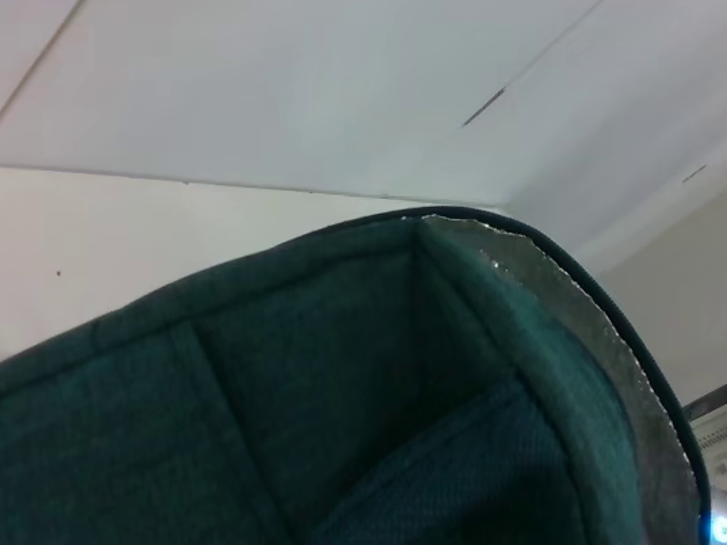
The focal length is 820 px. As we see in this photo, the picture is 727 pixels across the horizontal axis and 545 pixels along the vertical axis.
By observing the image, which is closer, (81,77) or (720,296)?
(81,77)

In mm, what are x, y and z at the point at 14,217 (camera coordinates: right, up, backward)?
(-178, 28, -429)

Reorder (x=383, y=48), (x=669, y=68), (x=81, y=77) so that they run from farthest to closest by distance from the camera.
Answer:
(x=669, y=68)
(x=383, y=48)
(x=81, y=77)

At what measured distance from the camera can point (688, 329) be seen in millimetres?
1472

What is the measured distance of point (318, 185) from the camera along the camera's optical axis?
0.655m

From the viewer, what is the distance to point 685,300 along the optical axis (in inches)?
57.87

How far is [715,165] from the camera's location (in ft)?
4.045

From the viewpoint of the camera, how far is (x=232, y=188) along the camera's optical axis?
58.5cm

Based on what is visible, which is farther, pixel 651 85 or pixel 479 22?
pixel 651 85

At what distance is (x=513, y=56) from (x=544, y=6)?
0.053 meters

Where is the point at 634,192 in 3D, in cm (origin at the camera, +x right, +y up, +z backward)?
(38.3, 11.3, -116.3)

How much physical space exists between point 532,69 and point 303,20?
25.8 cm

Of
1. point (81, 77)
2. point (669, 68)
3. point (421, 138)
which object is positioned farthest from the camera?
point (669, 68)

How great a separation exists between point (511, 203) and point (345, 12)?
0.516 m

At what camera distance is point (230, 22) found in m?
0.424

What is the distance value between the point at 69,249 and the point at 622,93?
560 mm

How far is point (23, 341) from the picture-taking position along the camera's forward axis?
38.8cm

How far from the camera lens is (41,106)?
16.31 inches

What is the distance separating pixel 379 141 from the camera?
0.632m

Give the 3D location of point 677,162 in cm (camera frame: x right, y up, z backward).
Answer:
(43.0, 15.1, -112.9)

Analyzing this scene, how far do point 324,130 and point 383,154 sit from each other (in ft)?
0.314

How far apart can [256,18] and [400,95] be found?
0.171 m

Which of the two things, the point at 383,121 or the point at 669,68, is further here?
the point at 669,68
